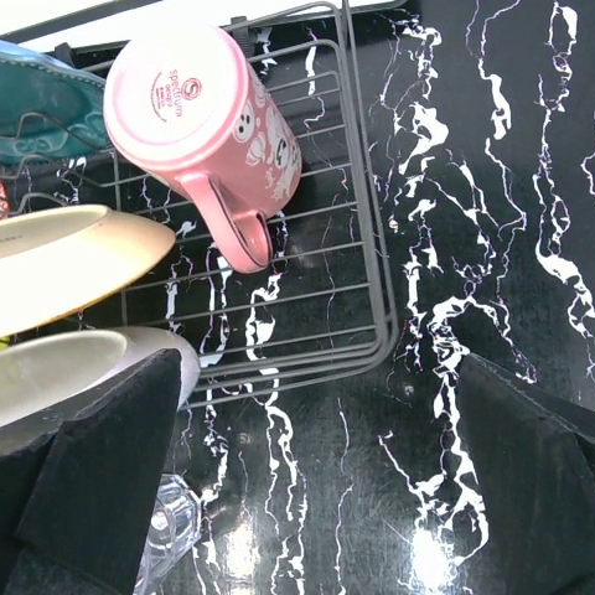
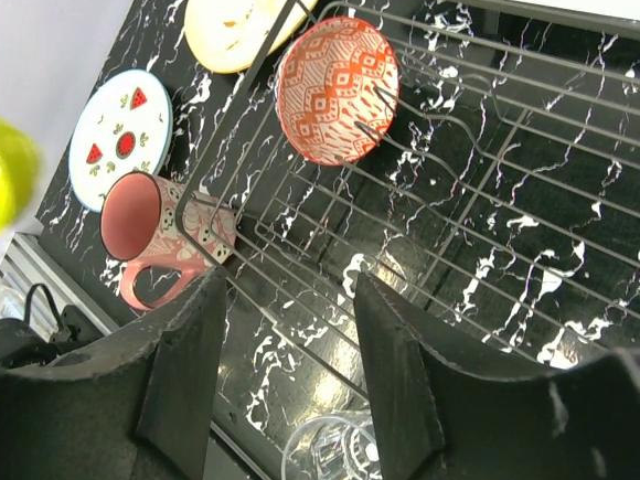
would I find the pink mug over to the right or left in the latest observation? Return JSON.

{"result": "left"}

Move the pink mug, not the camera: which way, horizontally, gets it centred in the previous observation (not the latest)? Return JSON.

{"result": "right"}

